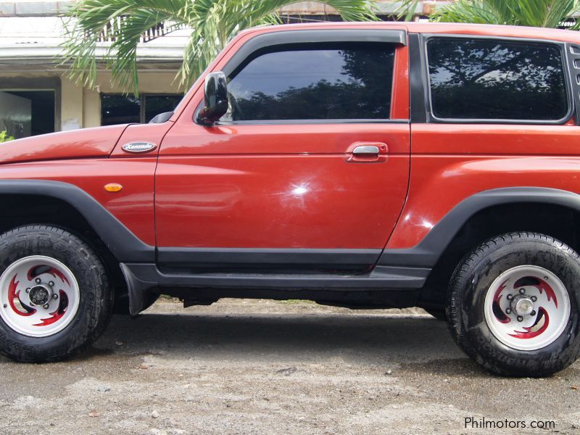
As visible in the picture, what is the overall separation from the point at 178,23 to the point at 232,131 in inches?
148

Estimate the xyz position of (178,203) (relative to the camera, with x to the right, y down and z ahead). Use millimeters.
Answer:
(-618, -78, 3697)

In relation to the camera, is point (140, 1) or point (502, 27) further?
point (140, 1)

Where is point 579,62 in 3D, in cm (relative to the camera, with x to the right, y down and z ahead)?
(165, -88, 380)

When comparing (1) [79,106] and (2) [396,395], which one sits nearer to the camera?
(2) [396,395]

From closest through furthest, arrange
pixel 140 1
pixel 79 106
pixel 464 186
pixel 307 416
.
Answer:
pixel 307 416 < pixel 464 186 < pixel 140 1 < pixel 79 106

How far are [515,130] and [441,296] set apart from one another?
1.06 m

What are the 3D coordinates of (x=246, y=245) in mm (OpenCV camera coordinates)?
(-243, 155, 3689)

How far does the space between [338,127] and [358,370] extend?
1355mm

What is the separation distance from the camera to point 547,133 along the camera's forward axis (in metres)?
3.63

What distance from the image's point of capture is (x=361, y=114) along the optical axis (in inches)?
147

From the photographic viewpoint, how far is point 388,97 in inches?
147

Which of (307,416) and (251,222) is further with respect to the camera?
(251,222)

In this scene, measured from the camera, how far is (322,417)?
114 inches

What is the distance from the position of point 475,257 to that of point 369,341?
1.18 meters

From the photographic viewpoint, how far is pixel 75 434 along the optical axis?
2682 mm

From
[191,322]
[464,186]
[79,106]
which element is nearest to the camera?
[464,186]

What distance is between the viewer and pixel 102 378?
3.50 m

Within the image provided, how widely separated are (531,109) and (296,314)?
8.87 feet

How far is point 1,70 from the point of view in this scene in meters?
10.9

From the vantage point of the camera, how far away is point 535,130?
3641 millimetres

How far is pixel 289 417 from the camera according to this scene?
9.55ft

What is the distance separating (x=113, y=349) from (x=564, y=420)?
8.66 feet
